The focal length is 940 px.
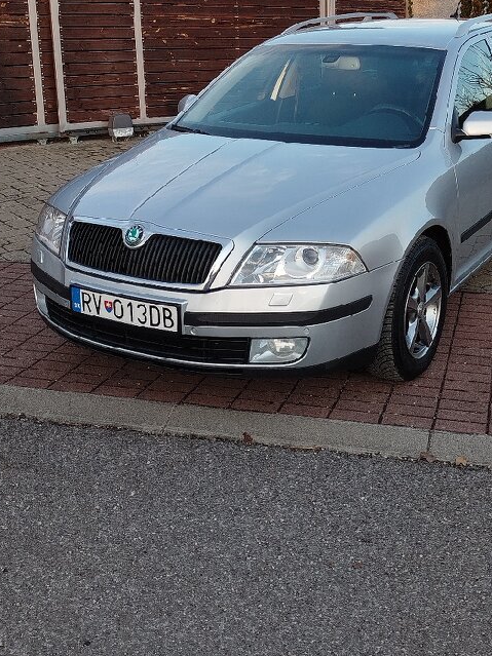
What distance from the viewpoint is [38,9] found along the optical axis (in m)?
11.7

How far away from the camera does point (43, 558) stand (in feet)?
10.7

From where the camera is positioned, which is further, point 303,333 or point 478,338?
point 478,338

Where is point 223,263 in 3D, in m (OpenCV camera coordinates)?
(-0.09, -0.27, 3.88)

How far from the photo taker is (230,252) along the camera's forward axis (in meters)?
3.88

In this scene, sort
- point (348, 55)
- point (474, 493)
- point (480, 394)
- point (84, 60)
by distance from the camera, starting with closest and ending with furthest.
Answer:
1. point (474, 493)
2. point (480, 394)
3. point (348, 55)
4. point (84, 60)

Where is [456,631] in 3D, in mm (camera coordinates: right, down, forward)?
(610, 871, 2803)

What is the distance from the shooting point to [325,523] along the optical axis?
340cm

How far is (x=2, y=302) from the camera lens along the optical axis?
590 centimetres

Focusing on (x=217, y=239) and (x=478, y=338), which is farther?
(x=478, y=338)

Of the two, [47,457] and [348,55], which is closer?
[47,457]

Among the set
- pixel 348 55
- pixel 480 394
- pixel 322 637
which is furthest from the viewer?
pixel 348 55

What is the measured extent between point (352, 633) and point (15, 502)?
1425mm

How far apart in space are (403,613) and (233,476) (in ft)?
3.36

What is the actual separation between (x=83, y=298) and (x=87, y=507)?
1018 mm

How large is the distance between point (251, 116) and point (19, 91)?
736 centimetres

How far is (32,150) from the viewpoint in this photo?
11713 millimetres

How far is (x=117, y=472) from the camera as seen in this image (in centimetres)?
380

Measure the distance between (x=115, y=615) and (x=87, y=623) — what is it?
0.27 ft

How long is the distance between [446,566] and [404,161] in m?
2.09

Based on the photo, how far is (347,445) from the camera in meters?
3.94

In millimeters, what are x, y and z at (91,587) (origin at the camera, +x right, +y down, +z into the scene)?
(-478, 805, 3091)

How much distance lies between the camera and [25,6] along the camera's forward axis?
11.6 m
